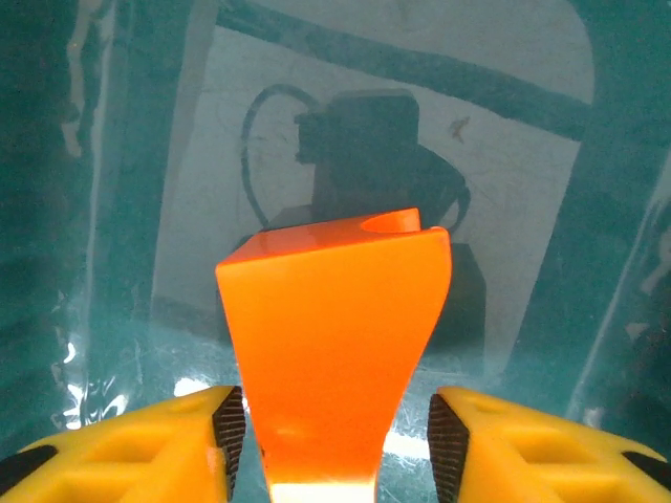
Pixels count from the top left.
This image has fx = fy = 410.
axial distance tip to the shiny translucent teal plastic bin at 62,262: 19mm.
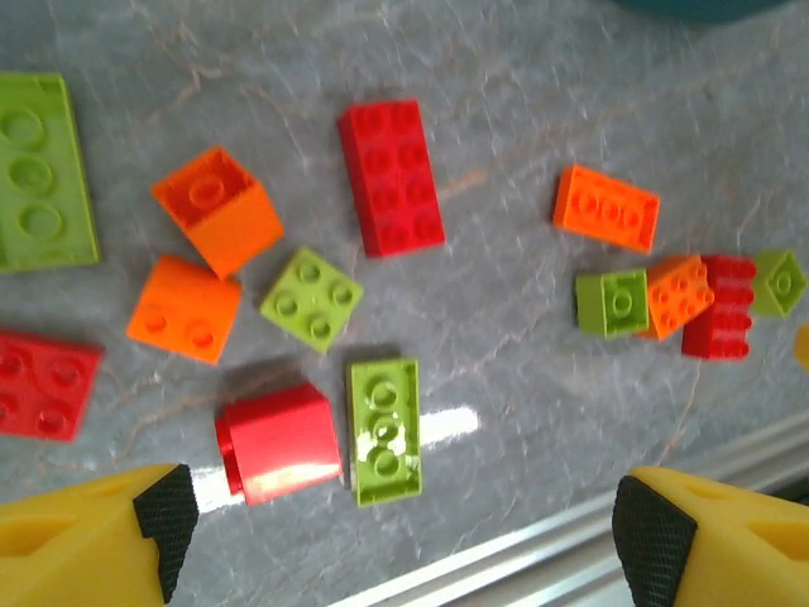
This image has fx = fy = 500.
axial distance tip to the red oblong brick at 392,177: 144mm.
